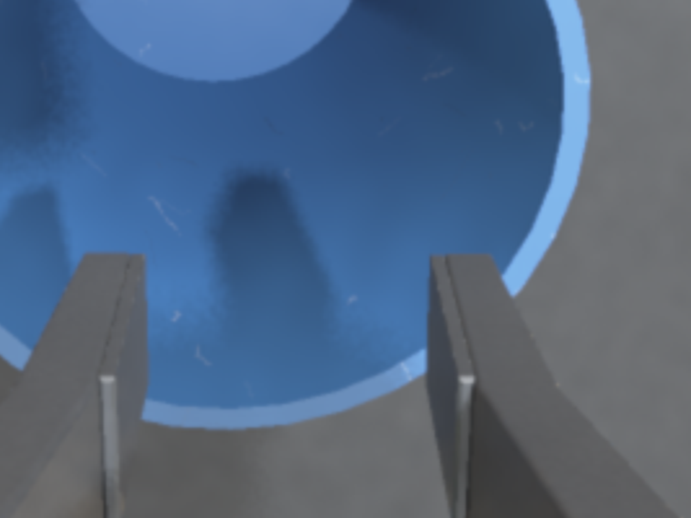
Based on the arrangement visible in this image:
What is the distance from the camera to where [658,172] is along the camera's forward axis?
0.27 m

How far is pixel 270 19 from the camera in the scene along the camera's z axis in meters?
0.24

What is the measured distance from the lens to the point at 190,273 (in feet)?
0.68

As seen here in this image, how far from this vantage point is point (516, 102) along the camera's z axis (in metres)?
0.18

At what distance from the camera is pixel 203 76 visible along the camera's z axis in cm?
24.8

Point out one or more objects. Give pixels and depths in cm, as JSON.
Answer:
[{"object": "cup", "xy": [231, 81], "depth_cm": 24.9}]

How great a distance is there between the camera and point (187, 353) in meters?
0.19

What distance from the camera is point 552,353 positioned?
0.29m

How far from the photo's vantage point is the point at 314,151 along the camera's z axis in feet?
0.74
